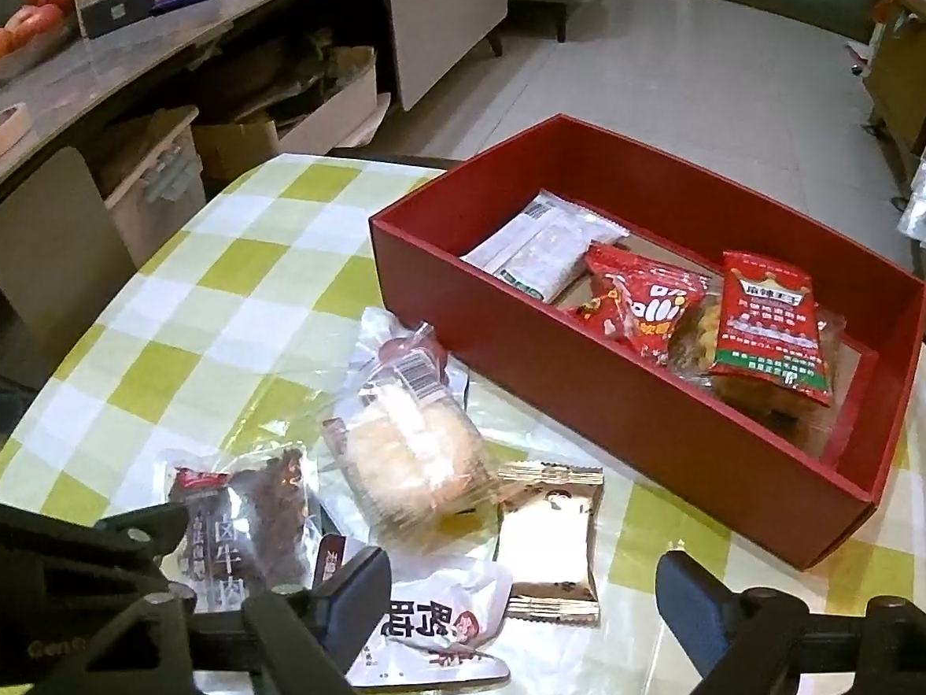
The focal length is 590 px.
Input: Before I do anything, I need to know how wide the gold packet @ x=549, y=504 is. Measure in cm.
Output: The real-world width of the gold packet @ x=549, y=504 is close to 4.3 cm.
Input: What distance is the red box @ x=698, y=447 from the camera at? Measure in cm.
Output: Along the camera's viewing axis, the red box @ x=698, y=447 is 24.9 cm out.
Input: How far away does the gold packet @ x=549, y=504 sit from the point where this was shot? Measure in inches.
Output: In this image, the depth of the gold packet @ x=549, y=504 is roughly 10.8 in.
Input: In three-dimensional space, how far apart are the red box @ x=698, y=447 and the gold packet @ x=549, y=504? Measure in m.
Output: The real-world distance between the red box @ x=698, y=447 and the gold packet @ x=549, y=504 is approximately 0.074 m.
